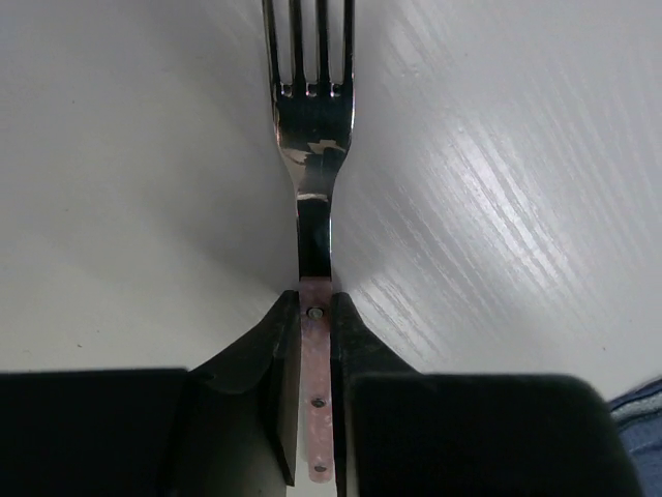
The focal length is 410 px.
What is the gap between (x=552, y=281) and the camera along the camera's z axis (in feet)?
0.493

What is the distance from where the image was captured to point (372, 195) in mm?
135

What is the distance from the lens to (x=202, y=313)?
0.157 meters

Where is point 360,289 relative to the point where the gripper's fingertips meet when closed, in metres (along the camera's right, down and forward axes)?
(0.016, -0.003, 0.002)

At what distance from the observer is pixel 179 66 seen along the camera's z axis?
0.118 metres

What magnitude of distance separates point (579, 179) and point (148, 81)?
0.140 meters

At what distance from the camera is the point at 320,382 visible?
158mm

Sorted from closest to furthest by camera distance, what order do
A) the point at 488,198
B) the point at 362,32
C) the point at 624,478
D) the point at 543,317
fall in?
the point at 624,478, the point at 362,32, the point at 488,198, the point at 543,317

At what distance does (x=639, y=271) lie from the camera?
0.148m

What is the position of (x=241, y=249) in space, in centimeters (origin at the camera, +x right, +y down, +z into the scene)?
(-3.3, -0.2, 14.4)

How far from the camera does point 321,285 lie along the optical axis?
5.56 inches

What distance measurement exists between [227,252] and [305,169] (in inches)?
1.74

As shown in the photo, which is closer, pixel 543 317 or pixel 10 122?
pixel 10 122

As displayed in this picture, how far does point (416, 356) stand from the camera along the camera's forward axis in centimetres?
16.6

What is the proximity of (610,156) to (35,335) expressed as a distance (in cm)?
22.2

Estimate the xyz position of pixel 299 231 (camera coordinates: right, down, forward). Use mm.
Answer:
(-11, -8, 132)

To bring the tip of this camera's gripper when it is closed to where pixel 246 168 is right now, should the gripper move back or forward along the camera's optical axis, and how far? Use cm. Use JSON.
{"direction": "back", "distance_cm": 1.8}

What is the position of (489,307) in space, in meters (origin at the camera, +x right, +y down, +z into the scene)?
(0.060, 0.020, 0.155)

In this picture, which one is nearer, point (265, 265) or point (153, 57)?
point (153, 57)

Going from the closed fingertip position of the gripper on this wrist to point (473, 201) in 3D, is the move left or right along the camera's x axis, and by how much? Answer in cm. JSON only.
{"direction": "right", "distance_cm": 5.3}

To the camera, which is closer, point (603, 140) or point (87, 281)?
point (603, 140)

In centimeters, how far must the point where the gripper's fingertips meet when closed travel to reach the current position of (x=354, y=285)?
1.4

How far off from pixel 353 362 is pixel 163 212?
91 mm

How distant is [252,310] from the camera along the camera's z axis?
0.510 ft

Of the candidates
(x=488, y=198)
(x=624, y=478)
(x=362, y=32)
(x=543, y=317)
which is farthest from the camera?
(x=543, y=317)

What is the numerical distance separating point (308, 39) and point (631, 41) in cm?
9.2
